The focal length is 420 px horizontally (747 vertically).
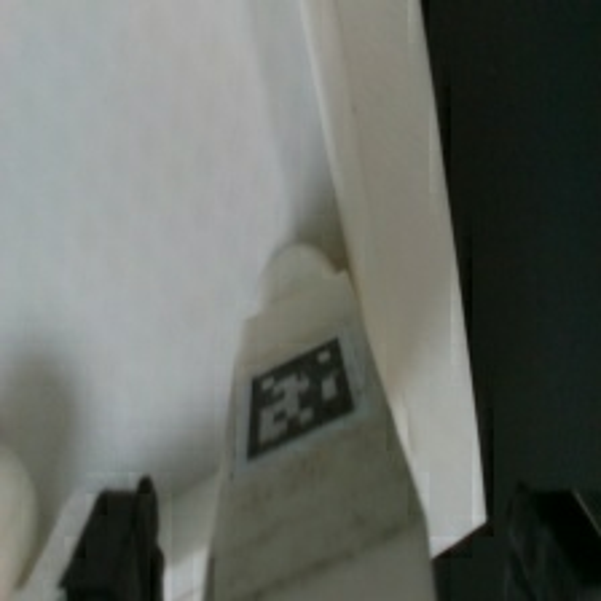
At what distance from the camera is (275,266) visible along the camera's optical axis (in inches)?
5.36

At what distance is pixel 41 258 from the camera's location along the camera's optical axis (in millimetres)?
135

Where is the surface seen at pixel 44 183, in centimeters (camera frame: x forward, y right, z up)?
(13.1, -8.1, 1.9)

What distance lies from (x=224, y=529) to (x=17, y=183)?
0.11 meters

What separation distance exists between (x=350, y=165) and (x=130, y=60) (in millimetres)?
69

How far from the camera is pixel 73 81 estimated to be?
128 mm

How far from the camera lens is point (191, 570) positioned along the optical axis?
0.426 feet

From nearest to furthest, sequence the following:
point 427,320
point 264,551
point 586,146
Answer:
point 264,551
point 427,320
point 586,146

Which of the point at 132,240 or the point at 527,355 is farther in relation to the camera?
the point at 527,355

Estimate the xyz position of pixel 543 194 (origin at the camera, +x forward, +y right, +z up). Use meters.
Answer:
(0.147, 0.082, 0.020)

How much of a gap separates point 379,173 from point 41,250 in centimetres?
10.6

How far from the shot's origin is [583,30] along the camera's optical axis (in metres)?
0.14

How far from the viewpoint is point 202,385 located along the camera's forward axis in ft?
0.48

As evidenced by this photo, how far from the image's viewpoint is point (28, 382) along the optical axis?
14.1cm

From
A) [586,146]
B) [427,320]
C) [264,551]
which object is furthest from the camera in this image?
[586,146]

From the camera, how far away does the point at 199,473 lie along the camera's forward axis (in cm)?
15.0

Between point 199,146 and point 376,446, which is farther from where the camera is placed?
point 199,146

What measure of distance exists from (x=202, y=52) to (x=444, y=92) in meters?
0.08

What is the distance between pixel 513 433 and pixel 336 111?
10.3cm

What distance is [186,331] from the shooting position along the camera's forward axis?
142 mm

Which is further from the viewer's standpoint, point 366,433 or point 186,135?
point 186,135

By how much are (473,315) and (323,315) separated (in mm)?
73

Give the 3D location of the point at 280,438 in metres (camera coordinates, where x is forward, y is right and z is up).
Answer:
(0.079, -0.005, -0.015)
